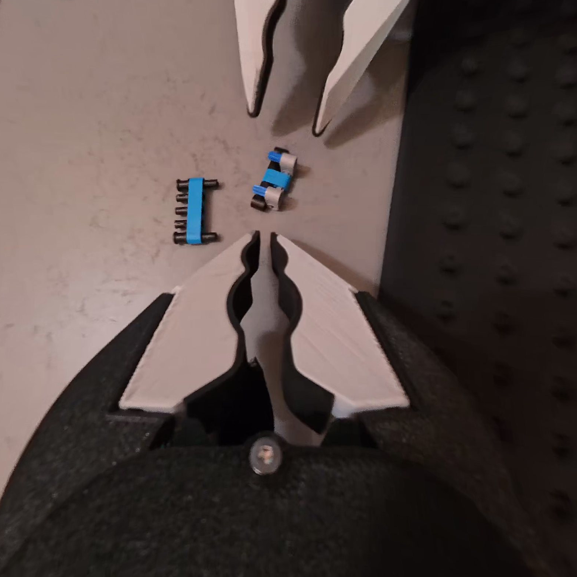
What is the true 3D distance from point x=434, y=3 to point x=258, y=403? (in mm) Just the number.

248

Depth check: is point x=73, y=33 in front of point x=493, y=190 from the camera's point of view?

No.

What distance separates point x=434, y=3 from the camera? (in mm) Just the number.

167

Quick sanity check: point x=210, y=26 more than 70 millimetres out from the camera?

Yes.

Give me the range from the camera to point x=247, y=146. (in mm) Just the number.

172

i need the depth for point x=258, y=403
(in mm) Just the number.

154

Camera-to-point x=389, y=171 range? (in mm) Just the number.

169

